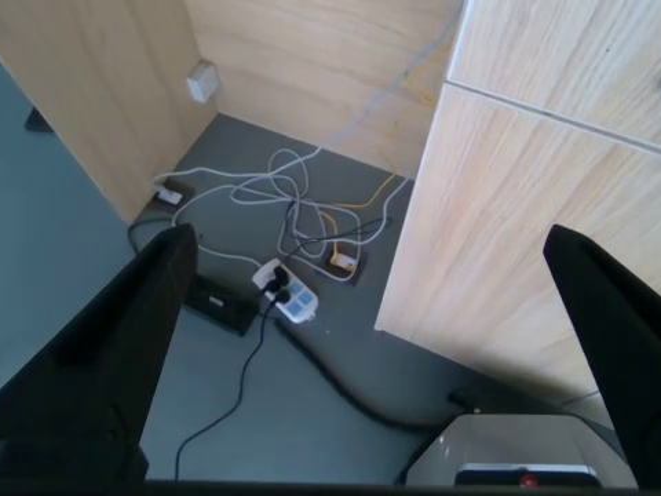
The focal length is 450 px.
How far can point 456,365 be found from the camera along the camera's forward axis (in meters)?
1.03

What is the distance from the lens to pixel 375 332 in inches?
41.81

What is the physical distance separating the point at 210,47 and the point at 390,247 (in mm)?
674

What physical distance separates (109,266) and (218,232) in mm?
281

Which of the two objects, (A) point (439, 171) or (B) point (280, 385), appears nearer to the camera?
(A) point (439, 171)

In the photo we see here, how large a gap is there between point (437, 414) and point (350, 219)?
0.51 meters

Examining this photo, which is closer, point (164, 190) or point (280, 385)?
point (280, 385)

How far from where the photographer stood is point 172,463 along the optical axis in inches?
36.90

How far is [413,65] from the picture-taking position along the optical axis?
94.5 centimetres

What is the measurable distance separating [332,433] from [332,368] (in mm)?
137

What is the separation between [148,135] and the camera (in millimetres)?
1128

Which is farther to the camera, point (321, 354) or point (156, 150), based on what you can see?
point (156, 150)

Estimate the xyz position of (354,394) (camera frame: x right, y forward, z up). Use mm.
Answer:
(55, 999, -323)

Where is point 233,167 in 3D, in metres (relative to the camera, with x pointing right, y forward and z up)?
(-0.261, 1.255, 0.218)

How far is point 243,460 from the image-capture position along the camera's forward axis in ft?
3.08

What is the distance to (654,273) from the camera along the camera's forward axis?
512mm

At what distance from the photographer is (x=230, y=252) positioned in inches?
45.27

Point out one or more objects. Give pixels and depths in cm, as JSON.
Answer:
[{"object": "drawers", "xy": [617, 179], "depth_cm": 43.0}]
